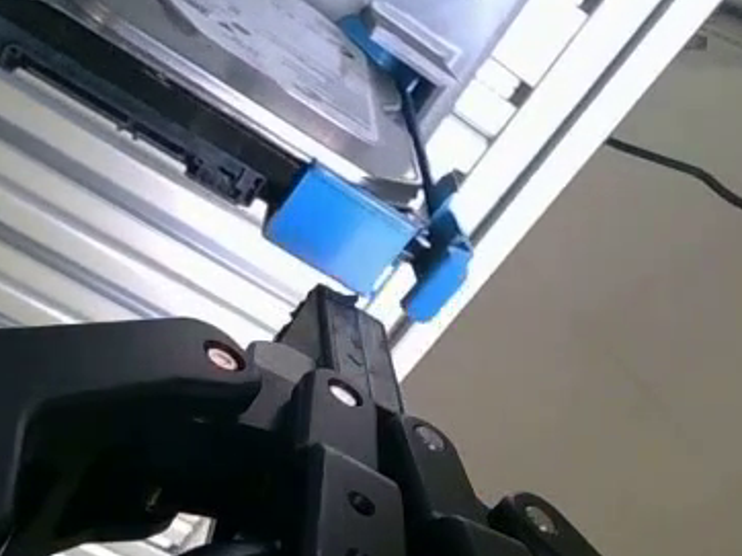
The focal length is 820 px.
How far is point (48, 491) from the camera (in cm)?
9.4
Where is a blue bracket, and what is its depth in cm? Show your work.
Location: (331, 226)
Opposite edges: (286, 197), (397, 264)
Size in pixels = √((397 - 286)² + (264 - 197)²) = 130 px
True size ≈ 2.7 cm
Depth = focal length × true size / size in pixels = 820 × 2.7 / 130 = 17.0 cm
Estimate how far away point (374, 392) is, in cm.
13.3
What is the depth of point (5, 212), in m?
0.330
